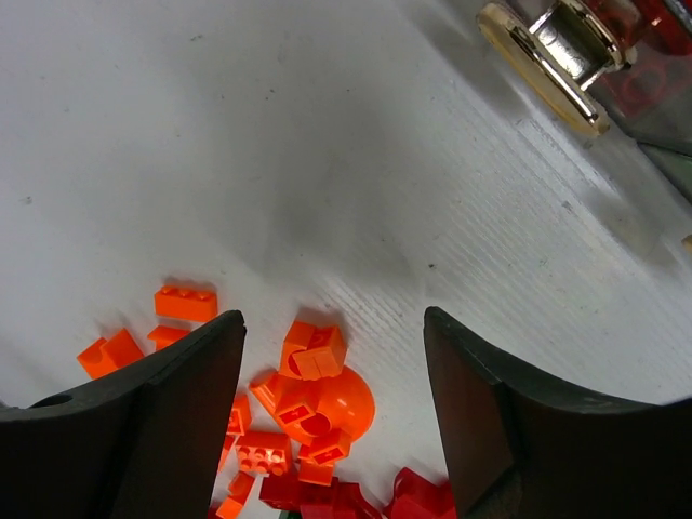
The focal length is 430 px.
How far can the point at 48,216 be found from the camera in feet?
0.567

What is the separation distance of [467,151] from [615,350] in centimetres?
9.3

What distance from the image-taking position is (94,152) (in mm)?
158

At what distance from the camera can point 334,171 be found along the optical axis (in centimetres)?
14.7

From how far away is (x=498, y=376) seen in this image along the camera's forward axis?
8.4 cm

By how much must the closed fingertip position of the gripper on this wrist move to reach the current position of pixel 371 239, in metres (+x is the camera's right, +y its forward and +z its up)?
(0.014, 0.005, 0.028)

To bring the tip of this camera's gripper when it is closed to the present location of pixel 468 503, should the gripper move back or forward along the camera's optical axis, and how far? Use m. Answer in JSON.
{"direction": "back", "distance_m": 0.053}

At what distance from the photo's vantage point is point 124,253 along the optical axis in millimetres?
174

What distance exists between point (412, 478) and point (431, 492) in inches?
0.41

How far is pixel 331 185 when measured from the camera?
14.9cm

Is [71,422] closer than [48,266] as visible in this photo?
Yes

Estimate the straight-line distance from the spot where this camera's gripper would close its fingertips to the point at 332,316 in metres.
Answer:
0.021

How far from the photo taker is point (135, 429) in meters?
0.073

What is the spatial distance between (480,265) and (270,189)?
79 mm

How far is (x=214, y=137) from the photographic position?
149mm

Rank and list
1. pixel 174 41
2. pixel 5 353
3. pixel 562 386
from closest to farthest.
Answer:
pixel 562 386, pixel 174 41, pixel 5 353

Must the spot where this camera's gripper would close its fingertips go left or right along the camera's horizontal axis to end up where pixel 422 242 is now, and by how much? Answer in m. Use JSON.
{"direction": "right", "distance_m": 0.031}

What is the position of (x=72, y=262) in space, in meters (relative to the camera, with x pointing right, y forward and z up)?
(-0.117, 0.180, 0.000)

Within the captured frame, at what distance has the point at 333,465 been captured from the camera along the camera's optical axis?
0.199m

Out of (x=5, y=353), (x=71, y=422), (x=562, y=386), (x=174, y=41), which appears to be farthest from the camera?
(x=5, y=353)

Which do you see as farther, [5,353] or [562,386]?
[5,353]

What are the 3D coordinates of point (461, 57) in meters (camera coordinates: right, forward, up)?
(0.034, 0.127, 0.061)

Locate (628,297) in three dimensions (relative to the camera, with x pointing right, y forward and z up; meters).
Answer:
(0.098, 0.147, -0.012)

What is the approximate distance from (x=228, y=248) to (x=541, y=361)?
12.8 cm

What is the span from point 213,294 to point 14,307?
10.2 cm

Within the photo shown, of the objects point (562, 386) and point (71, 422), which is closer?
point (71, 422)
